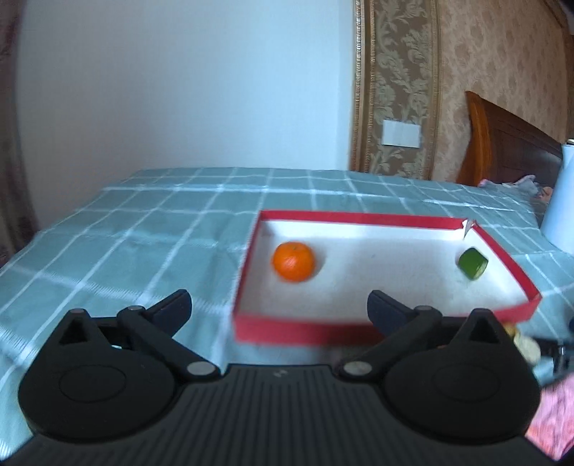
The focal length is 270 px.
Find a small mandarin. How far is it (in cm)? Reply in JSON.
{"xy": [294, 261], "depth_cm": 24.7}
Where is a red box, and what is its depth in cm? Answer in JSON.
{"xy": [298, 332], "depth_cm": 17.9}
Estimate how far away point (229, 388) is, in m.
0.052
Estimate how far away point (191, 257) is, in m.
0.301
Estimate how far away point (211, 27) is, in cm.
65.7
